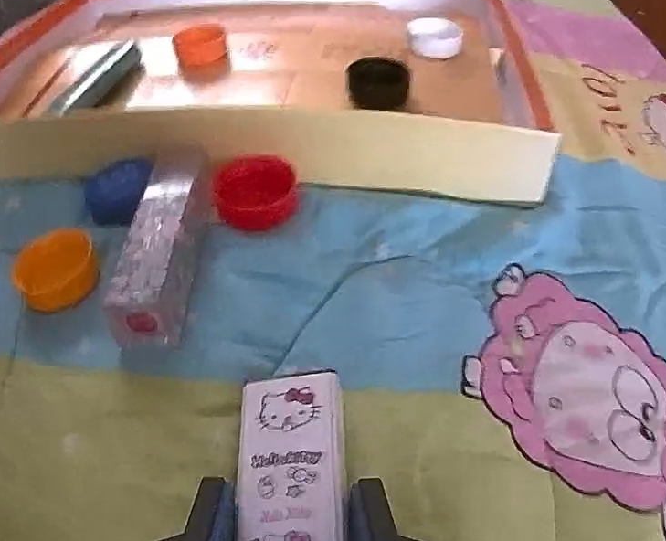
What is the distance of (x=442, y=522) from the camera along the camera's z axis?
122 millimetres

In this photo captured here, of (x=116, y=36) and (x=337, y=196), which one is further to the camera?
(x=116, y=36)

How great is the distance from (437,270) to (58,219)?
14.6 centimetres

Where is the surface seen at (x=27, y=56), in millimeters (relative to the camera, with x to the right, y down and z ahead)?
(-195, -148, 313)

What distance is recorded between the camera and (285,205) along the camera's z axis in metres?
0.194

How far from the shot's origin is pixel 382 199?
0.671 ft

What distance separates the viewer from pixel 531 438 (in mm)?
138

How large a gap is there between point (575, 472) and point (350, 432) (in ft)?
0.199

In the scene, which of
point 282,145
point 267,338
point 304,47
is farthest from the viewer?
point 304,47

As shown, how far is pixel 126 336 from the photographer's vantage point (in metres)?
0.157

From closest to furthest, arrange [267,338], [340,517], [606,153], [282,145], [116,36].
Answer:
[340,517] → [267,338] → [282,145] → [606,153] → [116,36]

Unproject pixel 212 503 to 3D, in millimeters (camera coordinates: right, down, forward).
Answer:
(-23, 45, 102)

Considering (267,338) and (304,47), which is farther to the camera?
(304,47)

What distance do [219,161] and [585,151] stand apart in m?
0.162

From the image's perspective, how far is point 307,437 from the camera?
0.398 feet

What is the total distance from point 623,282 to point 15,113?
31.1cm

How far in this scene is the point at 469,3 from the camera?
35.1 cm

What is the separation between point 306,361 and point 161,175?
0.091 meters

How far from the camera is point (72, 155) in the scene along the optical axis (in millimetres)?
216

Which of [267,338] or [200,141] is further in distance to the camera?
[200,141]

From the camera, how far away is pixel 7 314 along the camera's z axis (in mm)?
172

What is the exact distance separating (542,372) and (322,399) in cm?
6.7

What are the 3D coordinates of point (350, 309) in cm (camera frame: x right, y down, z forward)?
(0.5, 1.2, 16.9)
